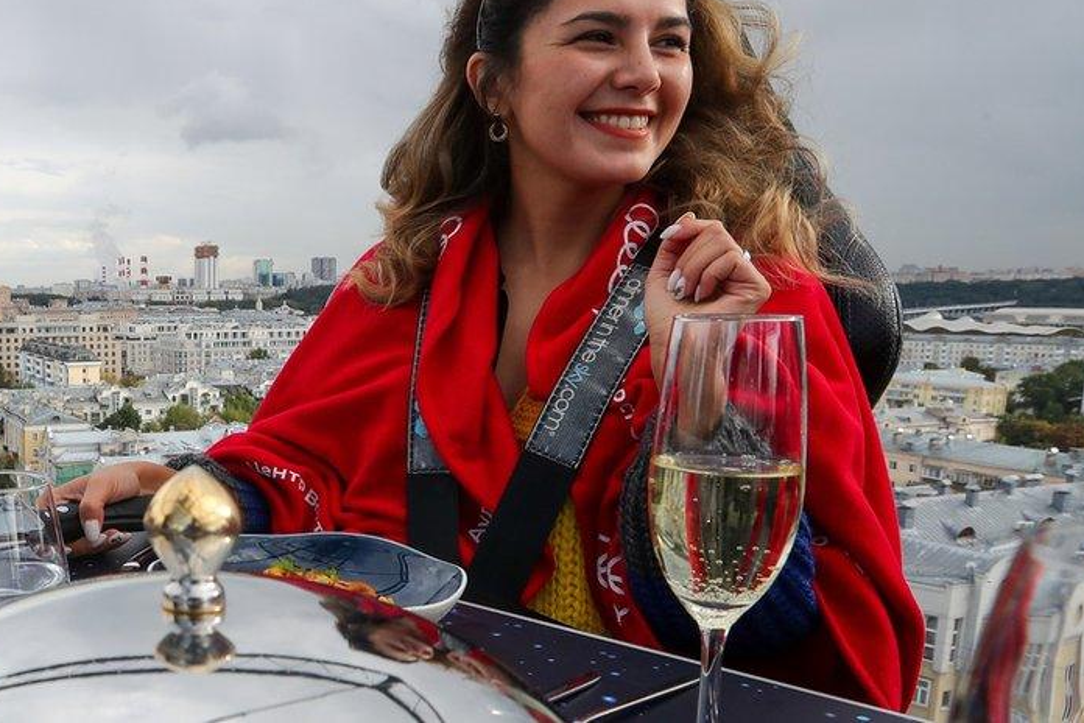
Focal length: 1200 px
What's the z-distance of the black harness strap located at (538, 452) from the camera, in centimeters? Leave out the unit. 91.6
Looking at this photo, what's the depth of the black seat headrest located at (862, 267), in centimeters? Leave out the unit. 94.5
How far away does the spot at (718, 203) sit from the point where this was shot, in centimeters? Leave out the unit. 100.0
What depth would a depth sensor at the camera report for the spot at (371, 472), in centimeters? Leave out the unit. 106.7
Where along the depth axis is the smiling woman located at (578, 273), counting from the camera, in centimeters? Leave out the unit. 102.9
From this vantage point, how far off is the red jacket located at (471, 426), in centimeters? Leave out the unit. 99.4
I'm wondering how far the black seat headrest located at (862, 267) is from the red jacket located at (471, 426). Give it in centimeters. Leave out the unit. 33.8
